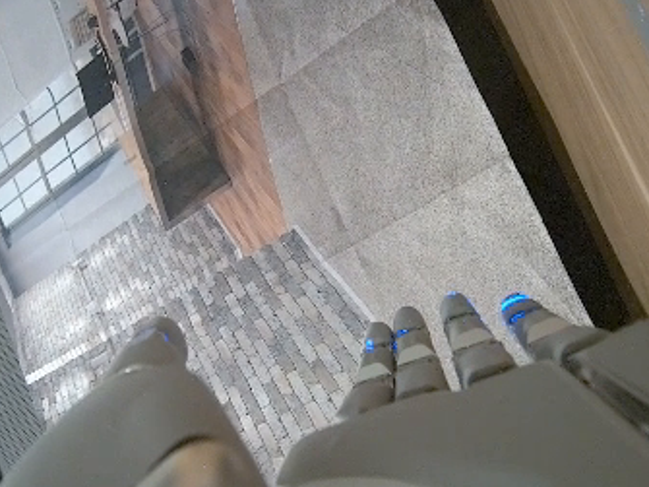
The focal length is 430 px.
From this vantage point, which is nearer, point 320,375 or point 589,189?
point 589,189

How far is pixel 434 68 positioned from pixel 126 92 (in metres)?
0.439

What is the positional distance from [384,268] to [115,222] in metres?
0.410

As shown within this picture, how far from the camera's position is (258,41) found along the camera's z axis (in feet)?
1.922

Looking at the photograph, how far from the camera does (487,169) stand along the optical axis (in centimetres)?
49.2

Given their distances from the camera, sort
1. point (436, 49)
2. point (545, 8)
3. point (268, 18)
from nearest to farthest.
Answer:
point (545, 8)
point (436, 49)
point (268, 18)

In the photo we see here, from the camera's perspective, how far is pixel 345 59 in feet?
1.807

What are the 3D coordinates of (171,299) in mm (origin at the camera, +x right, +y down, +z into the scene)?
(-221, 76, 601)

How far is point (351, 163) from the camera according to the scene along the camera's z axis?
1.771ft

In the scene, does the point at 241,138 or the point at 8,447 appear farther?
the point at 8,447

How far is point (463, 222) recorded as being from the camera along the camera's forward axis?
0.497 metres

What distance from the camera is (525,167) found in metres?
0.529

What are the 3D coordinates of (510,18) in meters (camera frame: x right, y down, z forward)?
(0.198, -0.219, 0.495)

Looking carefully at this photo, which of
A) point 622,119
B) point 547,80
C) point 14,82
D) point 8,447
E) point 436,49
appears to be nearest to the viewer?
point 622,119

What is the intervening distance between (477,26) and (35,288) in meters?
0.734

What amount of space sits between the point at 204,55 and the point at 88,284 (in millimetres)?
359

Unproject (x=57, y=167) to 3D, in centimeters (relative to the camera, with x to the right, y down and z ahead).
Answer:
(-42.8, -10.9, 67.6)

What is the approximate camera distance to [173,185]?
61.1cm

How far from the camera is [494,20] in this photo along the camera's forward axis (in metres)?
0.538

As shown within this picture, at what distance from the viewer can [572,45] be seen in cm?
38.7

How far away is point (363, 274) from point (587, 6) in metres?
0.305

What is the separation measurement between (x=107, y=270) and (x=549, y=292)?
0.594 meters
